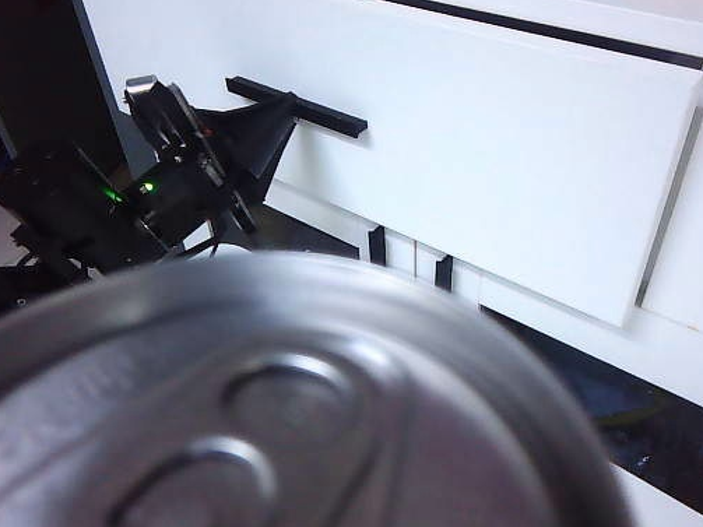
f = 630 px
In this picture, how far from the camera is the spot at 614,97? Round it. About 15 inches.
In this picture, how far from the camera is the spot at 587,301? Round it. About 20 inches.
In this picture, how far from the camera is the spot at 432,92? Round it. About 19 inches.
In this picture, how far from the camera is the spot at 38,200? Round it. About 17 inches.
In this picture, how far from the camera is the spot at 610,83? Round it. About 15 inches.
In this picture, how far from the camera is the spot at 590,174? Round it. About 17 inches.
